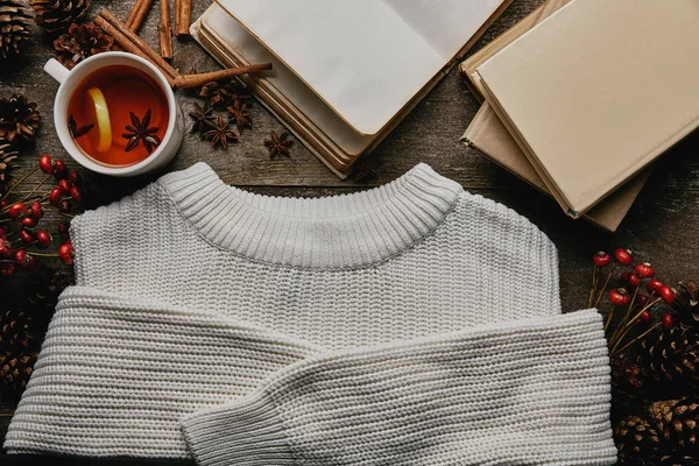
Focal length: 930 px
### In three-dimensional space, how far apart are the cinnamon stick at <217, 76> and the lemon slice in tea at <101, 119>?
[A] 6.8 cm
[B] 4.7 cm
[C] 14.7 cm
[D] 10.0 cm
D

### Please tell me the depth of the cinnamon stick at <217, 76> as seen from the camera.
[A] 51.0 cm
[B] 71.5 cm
B

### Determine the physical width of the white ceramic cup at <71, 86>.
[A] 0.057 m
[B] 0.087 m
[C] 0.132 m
B

